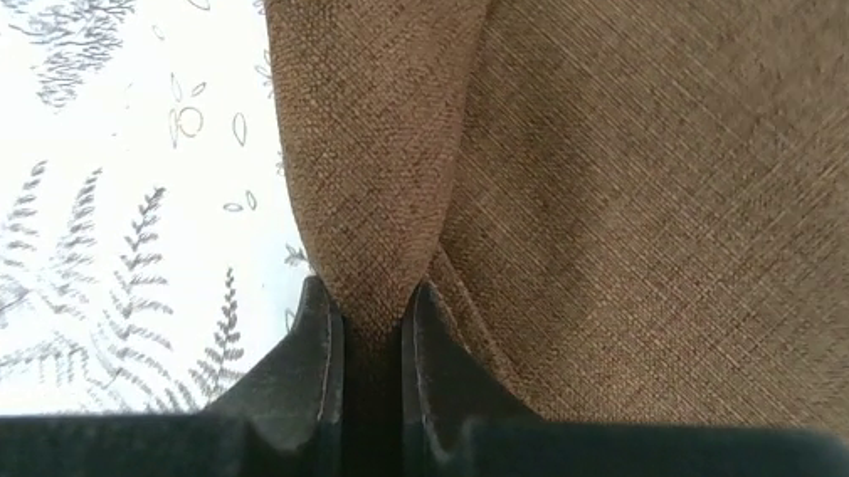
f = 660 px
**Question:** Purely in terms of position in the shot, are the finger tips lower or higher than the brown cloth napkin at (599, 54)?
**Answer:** lower

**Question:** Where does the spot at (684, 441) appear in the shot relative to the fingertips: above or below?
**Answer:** below

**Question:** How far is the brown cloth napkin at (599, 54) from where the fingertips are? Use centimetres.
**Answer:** 7.1 centimetres

